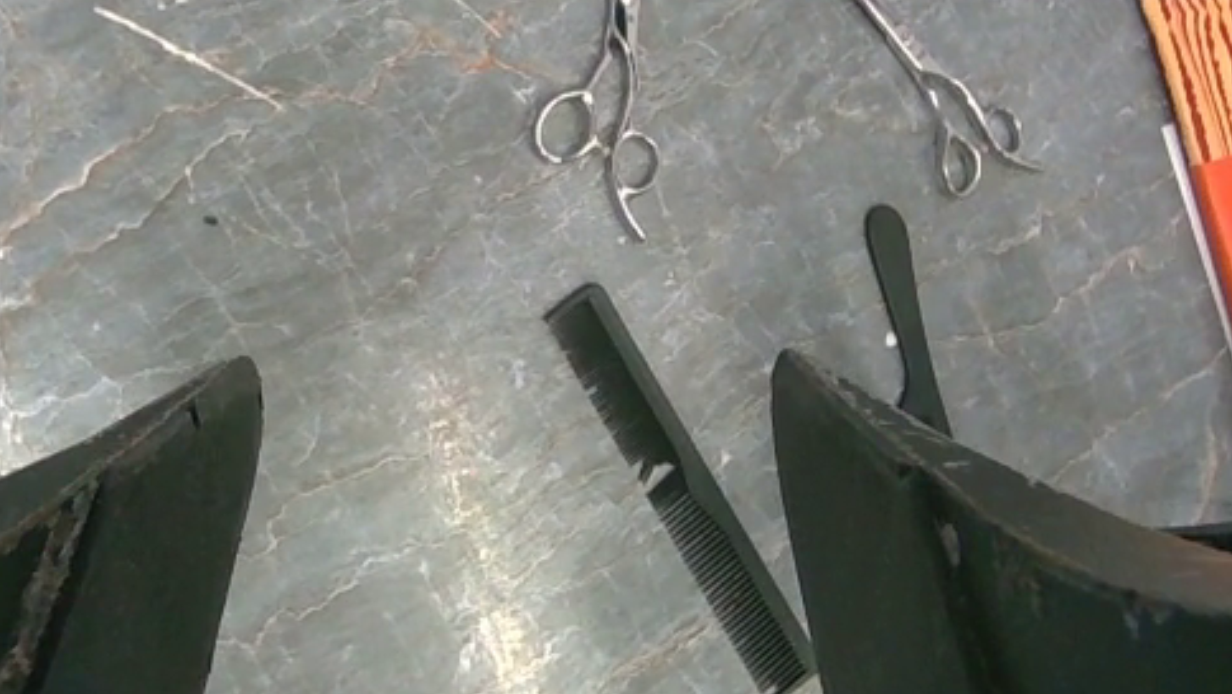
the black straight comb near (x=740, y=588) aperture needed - 0.026 m
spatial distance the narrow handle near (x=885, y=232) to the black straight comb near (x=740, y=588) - 0.166 m
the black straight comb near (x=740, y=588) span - 0.183 m
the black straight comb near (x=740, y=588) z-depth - 0.395 m
